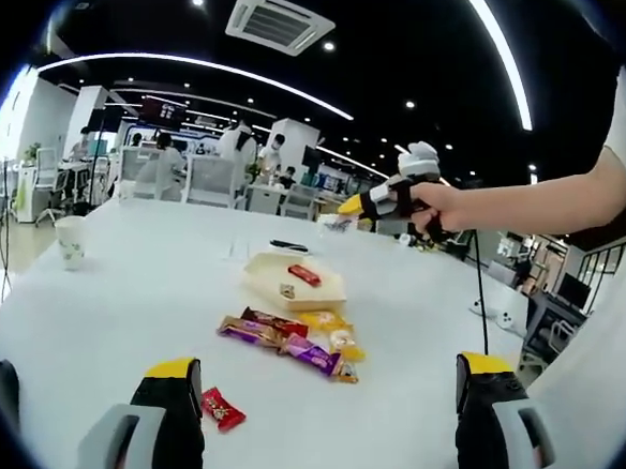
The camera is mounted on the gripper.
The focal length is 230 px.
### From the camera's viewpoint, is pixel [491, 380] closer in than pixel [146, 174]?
Yep.

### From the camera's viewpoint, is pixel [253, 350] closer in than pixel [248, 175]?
Yep.

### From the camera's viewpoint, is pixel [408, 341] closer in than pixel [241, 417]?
Nope.

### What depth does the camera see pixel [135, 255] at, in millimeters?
366 mm from the camera.

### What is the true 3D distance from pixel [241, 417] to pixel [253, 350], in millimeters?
Somewhere around 104 mm.

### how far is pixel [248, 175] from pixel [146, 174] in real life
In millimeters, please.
About 1415 mm apart.

